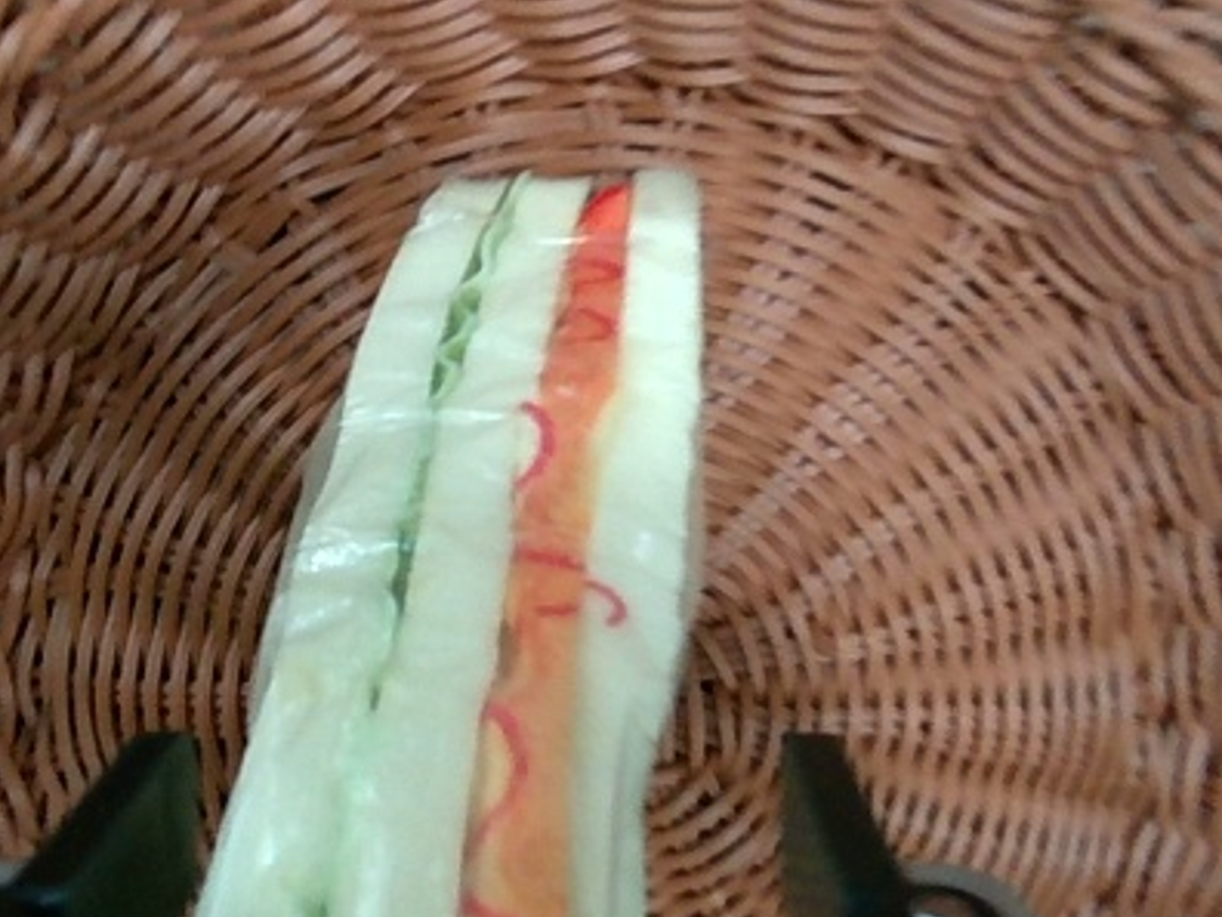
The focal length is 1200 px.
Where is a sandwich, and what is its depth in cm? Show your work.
Location: (501, 554)
Opposite edges: (264, 631), (683, 657)
Size in pixels = √((683 - 264)² + (657 - 631)²) = 420 px
Physical size ≈ 5.2 cm
Depth = focal length · physical size / size in pixels = 1200 · 5.2 / 420 = 14.9 cm
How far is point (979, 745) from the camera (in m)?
0.226
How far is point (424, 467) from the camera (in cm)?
16.0
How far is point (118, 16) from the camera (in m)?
0.175
